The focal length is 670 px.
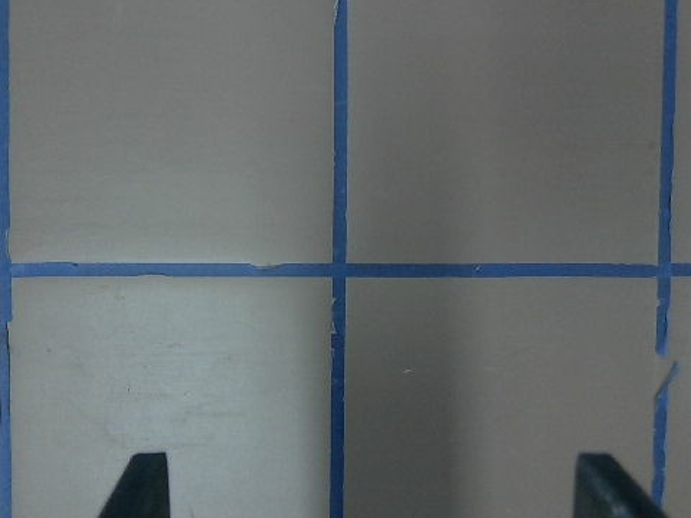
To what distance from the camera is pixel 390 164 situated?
0.48m

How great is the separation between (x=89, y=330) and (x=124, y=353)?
0.03 meters

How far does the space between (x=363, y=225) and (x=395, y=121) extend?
0.258 ft

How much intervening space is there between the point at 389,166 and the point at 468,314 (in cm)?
12.3

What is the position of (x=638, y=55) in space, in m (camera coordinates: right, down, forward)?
(0.215, -0.150, 0.494)

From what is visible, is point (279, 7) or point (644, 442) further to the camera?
point (644, 442)

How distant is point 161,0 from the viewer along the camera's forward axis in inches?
18.27

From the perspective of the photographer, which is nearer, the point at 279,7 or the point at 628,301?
the point at 279,7

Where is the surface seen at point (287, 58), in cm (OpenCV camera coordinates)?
(-4.2, -14.5, 47.4)

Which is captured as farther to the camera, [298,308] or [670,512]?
[670,512]

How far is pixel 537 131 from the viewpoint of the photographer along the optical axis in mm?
492

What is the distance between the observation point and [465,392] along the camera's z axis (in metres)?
0.50

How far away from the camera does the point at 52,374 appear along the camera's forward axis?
0.48m

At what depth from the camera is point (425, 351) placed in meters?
0.50

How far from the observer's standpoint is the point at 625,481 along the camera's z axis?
134 mm

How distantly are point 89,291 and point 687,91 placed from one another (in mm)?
460

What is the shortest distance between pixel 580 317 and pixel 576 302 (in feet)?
0.04

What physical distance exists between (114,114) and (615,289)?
387 mm

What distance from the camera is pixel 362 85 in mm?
480

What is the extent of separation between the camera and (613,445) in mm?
512

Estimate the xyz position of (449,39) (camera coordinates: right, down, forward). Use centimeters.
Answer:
(7.6, -16.0, 48.3)
